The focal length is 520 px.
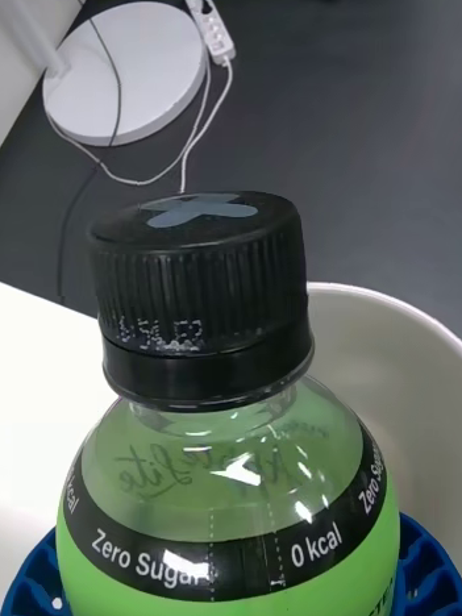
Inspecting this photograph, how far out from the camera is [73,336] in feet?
1.910

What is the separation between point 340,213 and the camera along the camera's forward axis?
137.3cm

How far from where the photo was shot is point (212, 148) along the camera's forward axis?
156.9 centimetres

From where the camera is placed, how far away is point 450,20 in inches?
60.38

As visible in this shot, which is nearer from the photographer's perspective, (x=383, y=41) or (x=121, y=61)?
(x=383, y=41)

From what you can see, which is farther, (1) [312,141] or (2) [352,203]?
(1) [312,141]

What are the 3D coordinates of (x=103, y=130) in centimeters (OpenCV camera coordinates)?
(-39.9, -55.2, 165.9)

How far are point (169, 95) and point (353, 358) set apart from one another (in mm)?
1482

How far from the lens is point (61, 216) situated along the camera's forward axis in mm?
1614

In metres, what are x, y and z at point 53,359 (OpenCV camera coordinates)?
(-0.198, 0.058, 0.576)

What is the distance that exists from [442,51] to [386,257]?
671 millimetres

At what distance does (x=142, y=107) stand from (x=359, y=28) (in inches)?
27.76

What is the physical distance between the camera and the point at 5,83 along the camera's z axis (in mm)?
1760

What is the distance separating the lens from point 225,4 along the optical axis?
180.9 cm

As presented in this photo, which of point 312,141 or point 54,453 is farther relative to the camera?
point 312,141

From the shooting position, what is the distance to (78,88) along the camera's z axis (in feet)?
5.775

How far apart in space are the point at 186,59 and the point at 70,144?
1.505 ft
